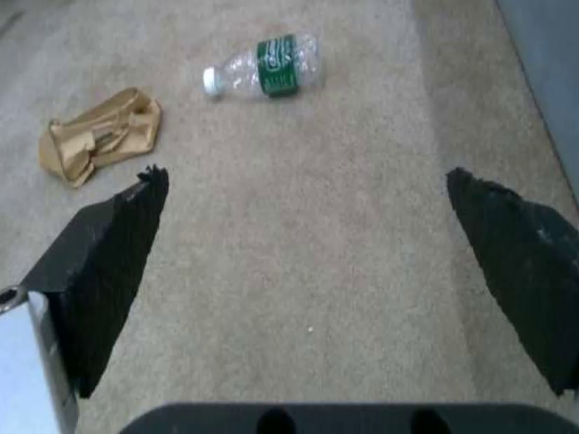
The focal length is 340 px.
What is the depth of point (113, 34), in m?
0.754
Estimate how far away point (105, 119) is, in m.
0.503
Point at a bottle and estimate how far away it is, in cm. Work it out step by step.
Position in the image: (284, 64)
Edge pixels: (203, 77), (320, 60)
Apparent size = sqrt((320 - 203)^2 + (77 - 60)^2) = 118 px
Real size: about 18.3 cm
Depth = focal length * real size / apparent size = 340 * 18.3 / 118 = 52.7 cm
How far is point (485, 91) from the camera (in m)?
0.465
